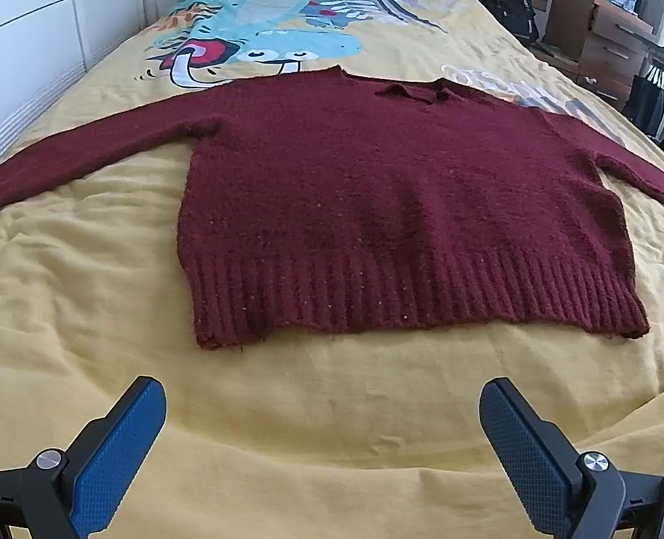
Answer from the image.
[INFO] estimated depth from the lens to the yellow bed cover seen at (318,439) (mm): 203
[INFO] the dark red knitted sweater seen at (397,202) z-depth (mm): 328
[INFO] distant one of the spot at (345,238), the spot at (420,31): spot at (420,31)
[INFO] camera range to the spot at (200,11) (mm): 1009
